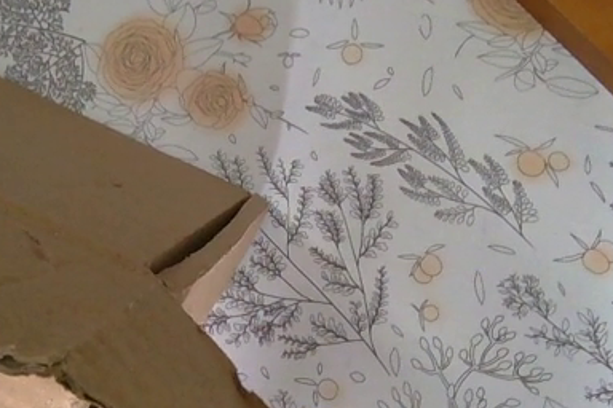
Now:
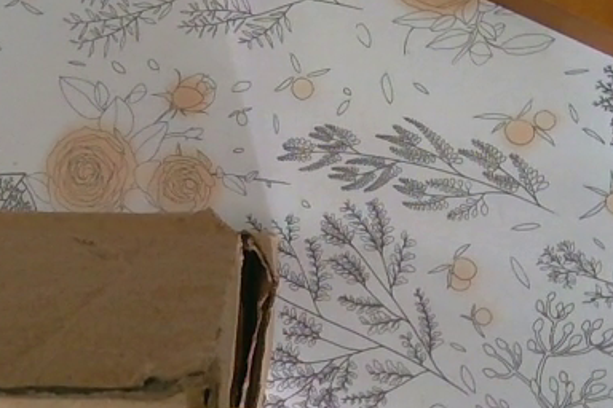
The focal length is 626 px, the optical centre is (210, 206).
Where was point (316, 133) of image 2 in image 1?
[349, 97]
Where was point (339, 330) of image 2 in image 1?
[299, 276]
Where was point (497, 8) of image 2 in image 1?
[556, 45]
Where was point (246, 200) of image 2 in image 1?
[264, 132]
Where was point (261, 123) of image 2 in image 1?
[303, 71]
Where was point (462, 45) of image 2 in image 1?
[510, 67]
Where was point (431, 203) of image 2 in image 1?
[425, 196]
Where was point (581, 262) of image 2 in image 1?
[539, 299]
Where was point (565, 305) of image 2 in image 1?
[508, 331]
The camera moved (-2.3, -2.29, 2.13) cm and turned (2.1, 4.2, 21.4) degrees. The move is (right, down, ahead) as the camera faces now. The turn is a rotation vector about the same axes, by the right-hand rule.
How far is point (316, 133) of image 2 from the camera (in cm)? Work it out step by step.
Same point in image 1: (349, 97)
Lens distortion: small
Without the rotation = (349, 97) rotated by (-2.1, -4.2, -21.4) degrees = (258, 87)
Disparity in x = 258 - 316 = -58 px
Pixels from centre = 258 - 210 = 48 px
Depth = (focal length × move right - pixels from centre × move ahead) / disparity = (626 × (-2.3) - 48 × 2.13) / (-58) = (-1439.8 - 102.24) / (-58) = -1542.04 / (-58) = 26.6 cm
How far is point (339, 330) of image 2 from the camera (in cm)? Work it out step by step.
Same point in image 1: (299, 276)
Lens distortion: small
Without the rotation = (299, 276) rotated by (-2.1, -4.2, -21.4) degrees = (277, 269)
Disparity in x = 277 - 339 = -62 px
Pixels from centre = 277 - 210 = 67 px
Depth = (focal length × move right - pixels from centre × move ahead) / disparity = (626 × (-2.3) - 67 × 2.13) / (-62) = (-1439.8 - 142.71) / (-62) = -1582.51 / (-62) = 25.5 cm
